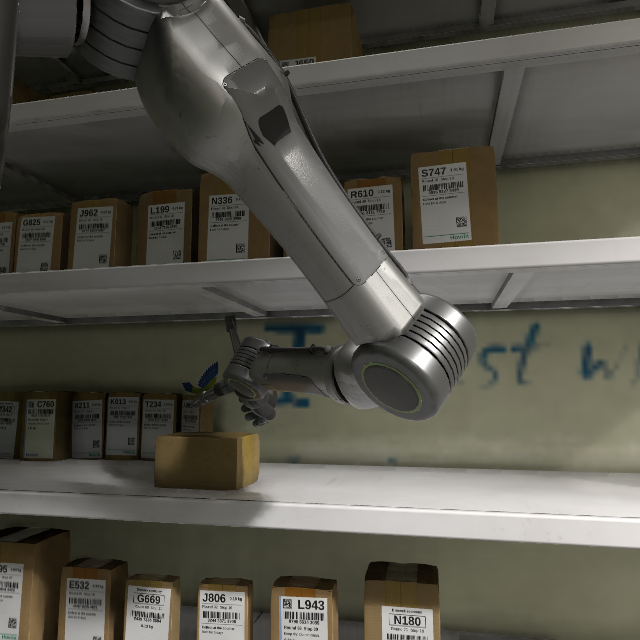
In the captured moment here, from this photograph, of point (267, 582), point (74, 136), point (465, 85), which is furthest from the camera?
point (267, 582)

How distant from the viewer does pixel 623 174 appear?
1083mm

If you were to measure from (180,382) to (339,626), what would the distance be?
2.008 ft

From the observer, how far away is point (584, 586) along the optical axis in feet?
3.297

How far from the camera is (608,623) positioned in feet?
3.244

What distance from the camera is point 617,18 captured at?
1125 mm

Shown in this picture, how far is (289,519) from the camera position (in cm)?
73.9

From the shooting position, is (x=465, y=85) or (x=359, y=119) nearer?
(x=465, y=85)

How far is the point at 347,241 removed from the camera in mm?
500

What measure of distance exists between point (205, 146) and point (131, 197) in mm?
936

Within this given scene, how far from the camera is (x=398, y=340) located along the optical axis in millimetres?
515

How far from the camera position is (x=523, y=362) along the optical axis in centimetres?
107.9

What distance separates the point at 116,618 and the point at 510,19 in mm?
1411

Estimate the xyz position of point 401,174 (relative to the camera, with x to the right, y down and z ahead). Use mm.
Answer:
(177, -316, 1164)

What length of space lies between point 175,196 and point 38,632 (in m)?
0.820

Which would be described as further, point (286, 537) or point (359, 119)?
point (286, 537)

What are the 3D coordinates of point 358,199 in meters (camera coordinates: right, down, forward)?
(0.065, -0.203, 0.904)

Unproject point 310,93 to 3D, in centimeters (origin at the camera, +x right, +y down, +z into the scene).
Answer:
(-1.5, -35.7, 84.5)

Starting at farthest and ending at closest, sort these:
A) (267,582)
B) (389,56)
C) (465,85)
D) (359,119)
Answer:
1. (267,582)
2. (359,119)
3. (465,85)
4. (389,56)

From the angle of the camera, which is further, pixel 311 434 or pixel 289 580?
pixel 311 434

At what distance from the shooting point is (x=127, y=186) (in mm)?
1265

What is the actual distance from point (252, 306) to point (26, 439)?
612 millimetres

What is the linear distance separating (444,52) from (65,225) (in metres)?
0.743
